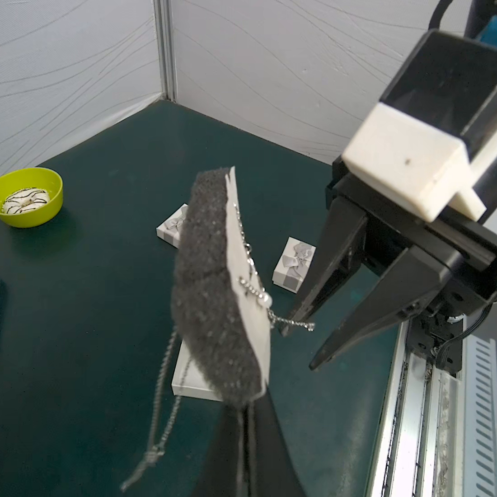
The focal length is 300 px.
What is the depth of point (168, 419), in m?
0.348
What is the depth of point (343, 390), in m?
0.386
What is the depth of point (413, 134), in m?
0.097
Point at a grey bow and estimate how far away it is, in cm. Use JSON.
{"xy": [296, 262], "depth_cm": 46.8}
